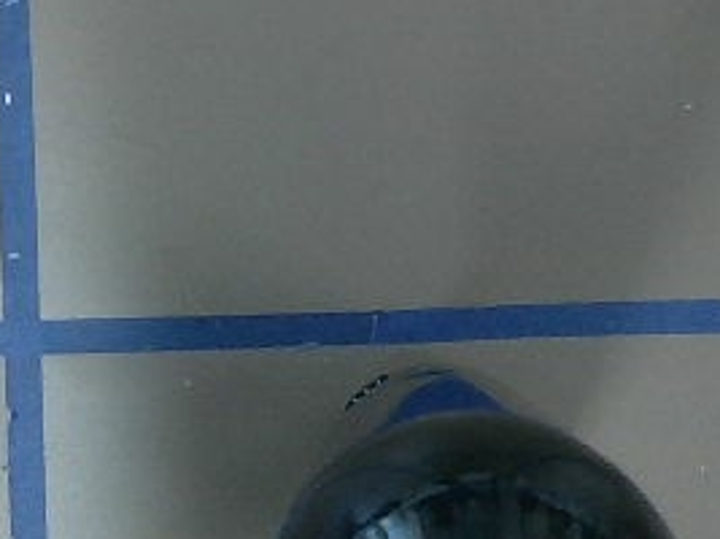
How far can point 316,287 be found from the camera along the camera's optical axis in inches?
14.08

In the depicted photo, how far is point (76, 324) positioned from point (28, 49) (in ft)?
0.26

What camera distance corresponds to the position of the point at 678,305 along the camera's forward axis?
0.36m

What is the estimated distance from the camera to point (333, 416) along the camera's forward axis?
36.4 centimetres

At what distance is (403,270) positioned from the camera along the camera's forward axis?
1.175ft

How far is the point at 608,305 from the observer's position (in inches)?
14.28

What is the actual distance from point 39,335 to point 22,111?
0.06 m

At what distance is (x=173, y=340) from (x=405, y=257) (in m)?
0.07

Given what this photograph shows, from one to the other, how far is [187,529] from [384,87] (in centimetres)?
13.9

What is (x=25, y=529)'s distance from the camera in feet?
1.19

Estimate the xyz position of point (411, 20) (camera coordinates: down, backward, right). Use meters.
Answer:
(-0.070, -0.348, 0.014)

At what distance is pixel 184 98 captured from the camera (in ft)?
1.14

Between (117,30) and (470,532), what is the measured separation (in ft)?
0.69

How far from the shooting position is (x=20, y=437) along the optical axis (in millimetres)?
360

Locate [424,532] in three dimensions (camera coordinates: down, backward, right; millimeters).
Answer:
(38, -182, 9)

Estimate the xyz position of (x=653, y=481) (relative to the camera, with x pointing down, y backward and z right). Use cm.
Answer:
(6.3, -37.1, 8.7)

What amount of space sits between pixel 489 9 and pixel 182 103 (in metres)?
0.09

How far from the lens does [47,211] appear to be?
13.80 inches
